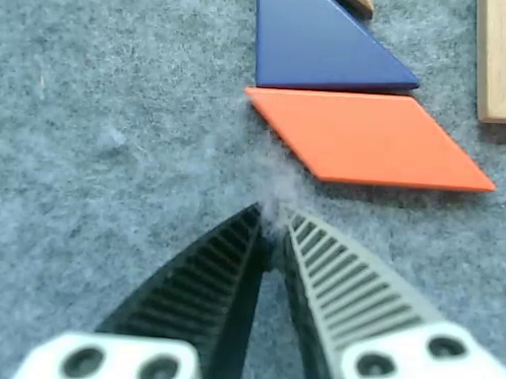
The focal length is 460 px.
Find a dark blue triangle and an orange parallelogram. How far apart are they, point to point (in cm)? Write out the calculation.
Dark blue triangle: pixel (313, 46), depth ~ 13.0 cm
Orange parallelogram: pixel (350, 137), depth ~ 12.6 cm
Gap in the image plane ~ 2.8 cm
Depth gap = 13.0 - 12.6 = 0.4 cm
Total distance = sqrt(gap in the image plane**2 + depth gap**2) = sqrt(2.8**2 + 0.4**2) = 2.8 cm
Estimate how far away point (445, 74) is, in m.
0.136
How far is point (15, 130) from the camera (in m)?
0.141
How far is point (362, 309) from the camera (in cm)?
8.7
